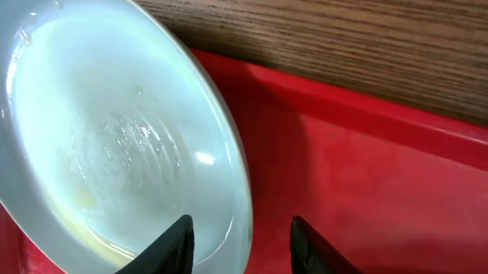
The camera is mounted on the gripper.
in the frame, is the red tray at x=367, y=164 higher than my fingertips yes
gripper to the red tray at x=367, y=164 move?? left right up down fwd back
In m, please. right by 0.053 m, up by 0.016 m, forward by 0.019 m
